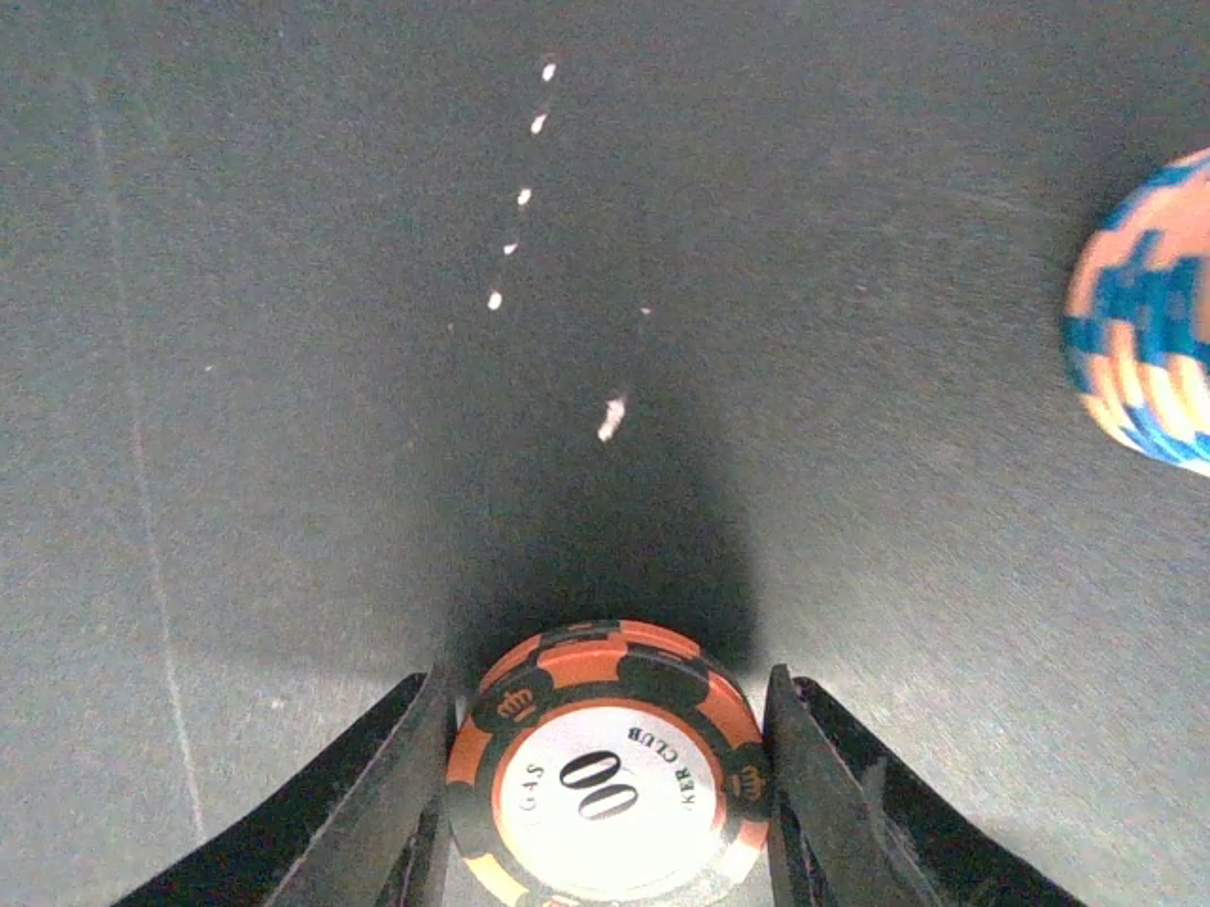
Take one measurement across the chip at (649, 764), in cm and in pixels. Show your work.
Real span ≈ 3.7 cm
Opposite edges: (449, 764), (766, 764)
Apparent span = 766 - 449 = 317 px
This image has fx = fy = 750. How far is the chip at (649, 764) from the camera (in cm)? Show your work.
Depth = focal length × real span / apparent span = 750 × 3.7 / 317 = 8.8 cm
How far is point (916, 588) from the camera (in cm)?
10.1
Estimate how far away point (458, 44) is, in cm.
8.4
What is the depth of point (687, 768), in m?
0.09
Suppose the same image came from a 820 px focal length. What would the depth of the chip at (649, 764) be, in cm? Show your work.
Depth = focal length × real span / apparent span = 820 × 3.7 / 317 = 9.6 cm
